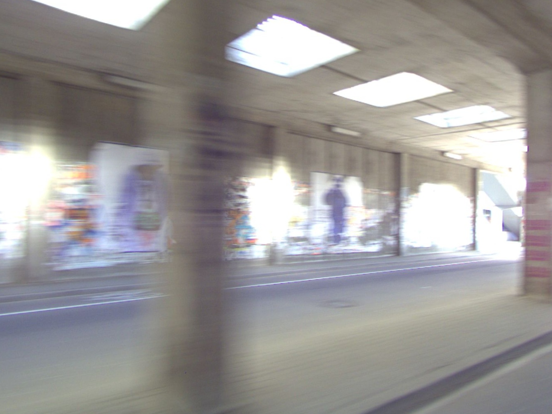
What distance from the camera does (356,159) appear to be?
16628 millimetres

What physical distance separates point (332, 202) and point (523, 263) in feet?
28.5

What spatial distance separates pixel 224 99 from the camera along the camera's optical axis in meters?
2.98

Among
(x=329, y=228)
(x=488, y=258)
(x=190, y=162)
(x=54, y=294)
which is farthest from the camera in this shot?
(x=488, y=258)

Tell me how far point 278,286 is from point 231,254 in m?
6.71

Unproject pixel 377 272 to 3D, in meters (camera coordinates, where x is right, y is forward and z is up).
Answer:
(3.10, 12.20, -1.90)

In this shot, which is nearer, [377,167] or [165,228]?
[165,228]

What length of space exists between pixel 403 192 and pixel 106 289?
13.3m

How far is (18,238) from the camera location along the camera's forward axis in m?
9.28

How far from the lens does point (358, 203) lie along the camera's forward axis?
16609 millimetres

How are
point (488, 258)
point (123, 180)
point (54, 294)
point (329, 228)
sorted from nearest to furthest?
point (54, 294), point (123, 180), point (329, 228), point (488, 258)

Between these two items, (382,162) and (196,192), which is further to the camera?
(382,162)

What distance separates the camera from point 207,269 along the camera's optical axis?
285cm

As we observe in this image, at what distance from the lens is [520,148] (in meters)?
7.59

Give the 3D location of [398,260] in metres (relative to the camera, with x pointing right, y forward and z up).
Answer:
(4.91, 16.02, -2.05)

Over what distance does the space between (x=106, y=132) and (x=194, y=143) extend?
8719mm

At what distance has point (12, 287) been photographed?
864cm

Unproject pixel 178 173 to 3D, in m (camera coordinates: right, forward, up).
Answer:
(-0.65, 2.74, 0.22)

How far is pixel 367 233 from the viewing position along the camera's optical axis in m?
17.0

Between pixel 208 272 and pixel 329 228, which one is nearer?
pixel 208 272

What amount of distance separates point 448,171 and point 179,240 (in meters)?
20.8

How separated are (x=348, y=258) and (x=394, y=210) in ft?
13.2

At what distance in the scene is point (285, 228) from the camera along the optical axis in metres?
14.2
